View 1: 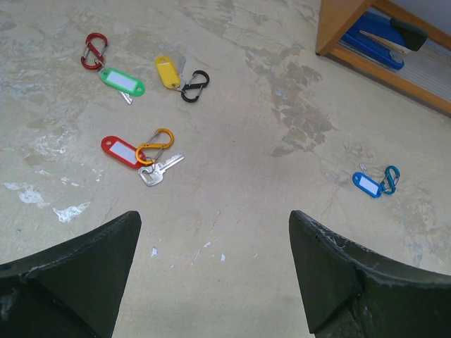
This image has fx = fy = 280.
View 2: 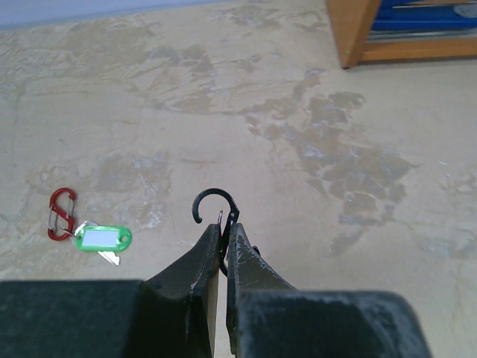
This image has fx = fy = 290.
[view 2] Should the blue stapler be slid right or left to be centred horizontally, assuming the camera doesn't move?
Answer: left
